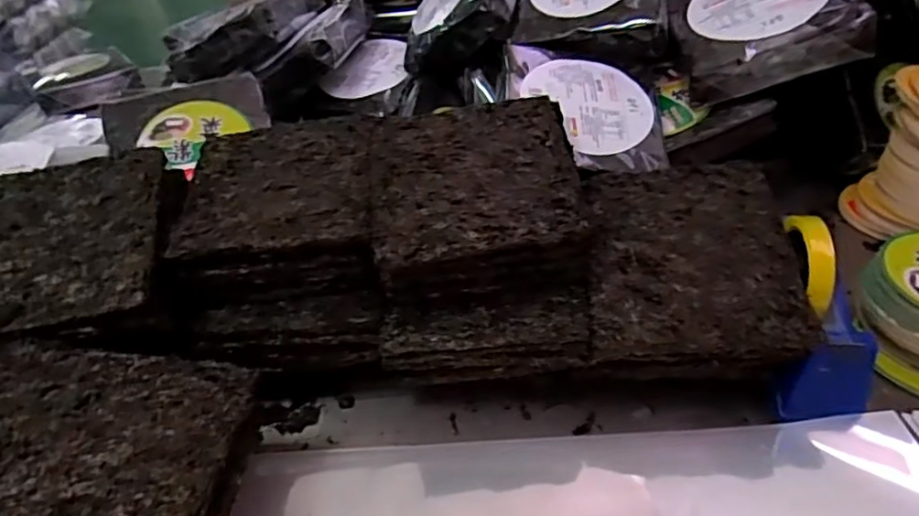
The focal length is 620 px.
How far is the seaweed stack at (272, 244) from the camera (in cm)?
61.3
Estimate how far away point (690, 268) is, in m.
0.541
